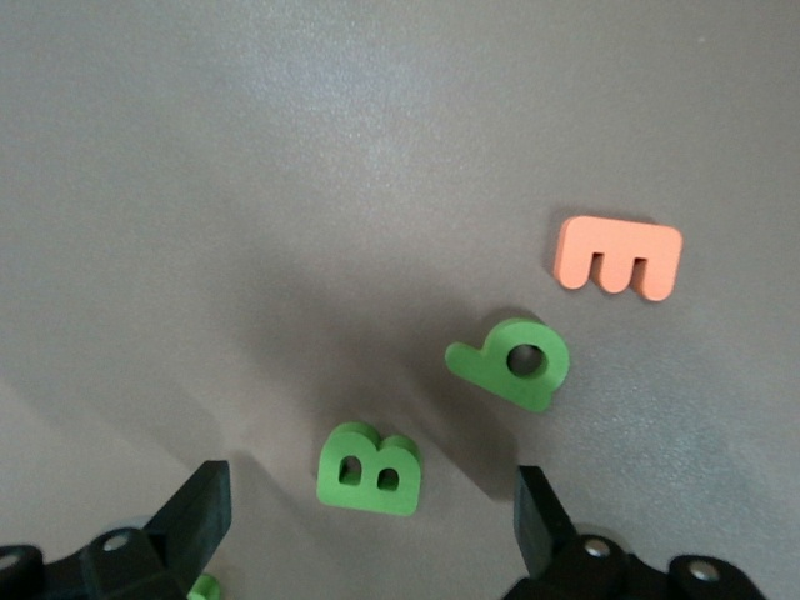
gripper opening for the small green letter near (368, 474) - 1.2 inches
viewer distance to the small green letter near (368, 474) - 5.8 inches
